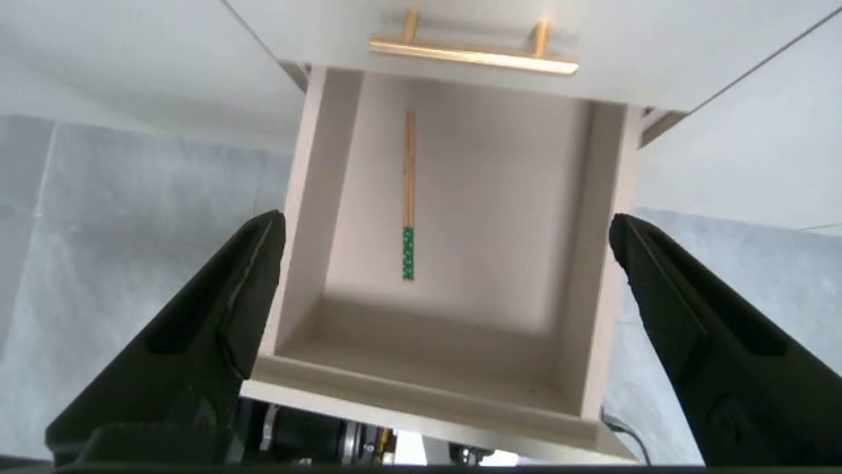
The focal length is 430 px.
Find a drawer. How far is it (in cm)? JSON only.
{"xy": [662, 52], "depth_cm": 24.8}
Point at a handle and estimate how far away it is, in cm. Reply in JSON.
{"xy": [533, 59], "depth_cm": 27.2}
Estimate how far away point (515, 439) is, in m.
0.392
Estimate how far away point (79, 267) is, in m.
1.048
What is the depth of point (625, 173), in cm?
43.2
